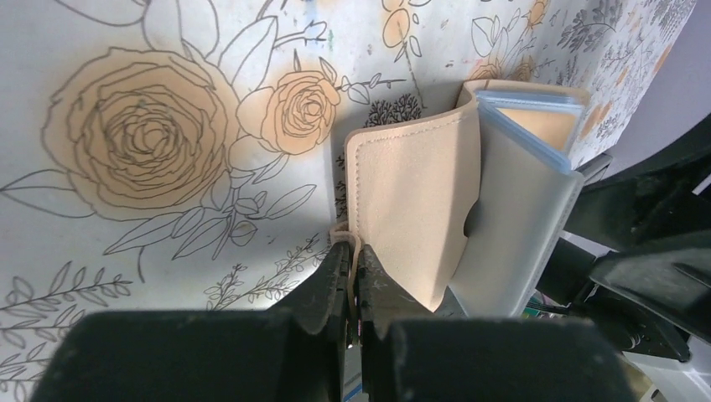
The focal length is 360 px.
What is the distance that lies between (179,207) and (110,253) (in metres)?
0.019

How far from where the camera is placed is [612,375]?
3.0 centimetres

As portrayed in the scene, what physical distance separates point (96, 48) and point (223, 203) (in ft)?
0.156

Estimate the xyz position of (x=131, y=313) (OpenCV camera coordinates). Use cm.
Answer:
(-2.2, 1.0, 3.4)

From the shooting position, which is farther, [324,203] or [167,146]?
[324,203]

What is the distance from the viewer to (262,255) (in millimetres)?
125

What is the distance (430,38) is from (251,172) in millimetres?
81

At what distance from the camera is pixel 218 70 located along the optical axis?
0.084 metres

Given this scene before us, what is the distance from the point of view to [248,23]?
3.29 inches

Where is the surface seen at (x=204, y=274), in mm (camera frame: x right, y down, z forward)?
(-47, 22, 112)

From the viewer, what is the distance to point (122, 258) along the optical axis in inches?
3.55

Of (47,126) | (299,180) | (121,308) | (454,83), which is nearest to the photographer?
(47,126)

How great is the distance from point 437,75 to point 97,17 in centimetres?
11.4

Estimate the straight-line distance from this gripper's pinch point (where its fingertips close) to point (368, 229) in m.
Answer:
0.011

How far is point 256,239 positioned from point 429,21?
0.096m

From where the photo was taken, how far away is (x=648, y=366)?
12.58 inches

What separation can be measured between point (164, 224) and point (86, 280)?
0.021 metres

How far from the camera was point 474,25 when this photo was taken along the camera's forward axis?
146mm

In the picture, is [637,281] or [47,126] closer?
[47,126]

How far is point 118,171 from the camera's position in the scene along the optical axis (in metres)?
0.079

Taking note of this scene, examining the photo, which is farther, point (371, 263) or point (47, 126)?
point (371, 263)

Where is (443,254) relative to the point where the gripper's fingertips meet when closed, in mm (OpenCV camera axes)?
(47, 7, 39)

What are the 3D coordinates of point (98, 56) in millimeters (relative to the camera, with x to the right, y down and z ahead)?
(-49, -28, 67)

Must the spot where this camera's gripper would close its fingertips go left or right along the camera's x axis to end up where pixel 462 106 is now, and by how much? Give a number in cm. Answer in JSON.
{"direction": "right", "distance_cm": 4.7}

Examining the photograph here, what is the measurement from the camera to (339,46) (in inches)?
4.10

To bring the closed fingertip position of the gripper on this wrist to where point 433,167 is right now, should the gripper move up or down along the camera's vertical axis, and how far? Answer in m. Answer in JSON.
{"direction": "up", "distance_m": 0.035}

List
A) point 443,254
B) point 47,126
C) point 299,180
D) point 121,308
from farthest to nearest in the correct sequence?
point 443,254
point 299,180
point 121,308
point 47,126
